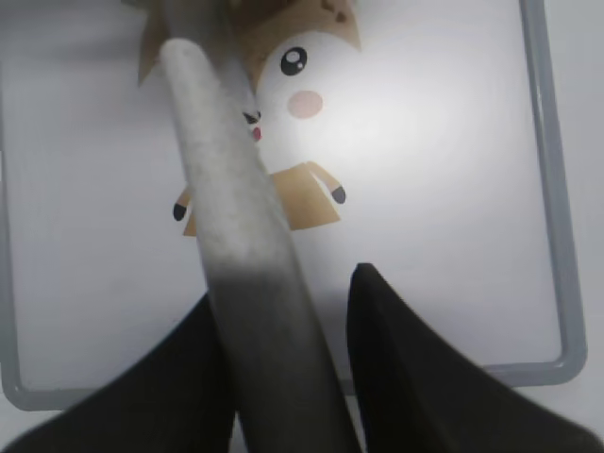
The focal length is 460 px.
From where the picture was taken, pixel x=243, y=273 is about 9.2 cm away.
Comparing how far pixel x=363, y=137 and pixel x=183, y=400 are from the camera, the nearer is pixel x=183, y=400.
Between pixel x=97, y=54 and pixel x=546, y=140, the greater distance from the camera belongs to pixel x=97, y=54.
Measured from the camera, pixel x=108, y=66 is 19.3 cm away.
The camera sees pixel x=493, y=46 at a depth of 17.0 cm.
